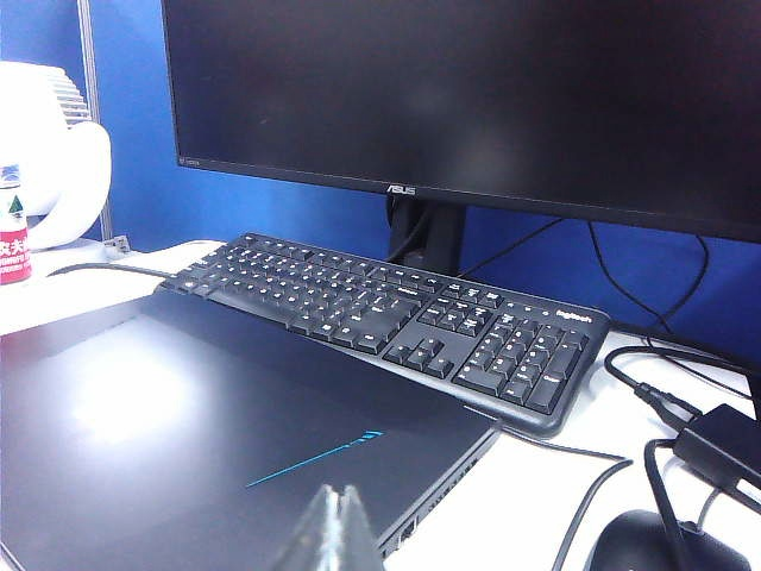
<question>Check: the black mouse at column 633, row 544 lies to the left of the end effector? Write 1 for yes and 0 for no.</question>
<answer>0</answer>
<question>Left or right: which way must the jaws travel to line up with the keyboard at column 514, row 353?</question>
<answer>Right.</answer>
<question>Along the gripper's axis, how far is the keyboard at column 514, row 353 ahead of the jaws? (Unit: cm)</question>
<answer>27.7 centimeters.</answer>
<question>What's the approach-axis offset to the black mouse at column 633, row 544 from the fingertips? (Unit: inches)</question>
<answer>3.3 inches.</answer>
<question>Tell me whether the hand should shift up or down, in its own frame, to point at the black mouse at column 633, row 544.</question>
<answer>Down.</answer>
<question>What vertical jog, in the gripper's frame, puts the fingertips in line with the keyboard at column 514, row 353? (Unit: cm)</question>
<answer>Down: 19.0 centimeters.</answer>
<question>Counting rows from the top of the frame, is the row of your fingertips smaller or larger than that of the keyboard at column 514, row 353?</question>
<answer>Larger.</answer>
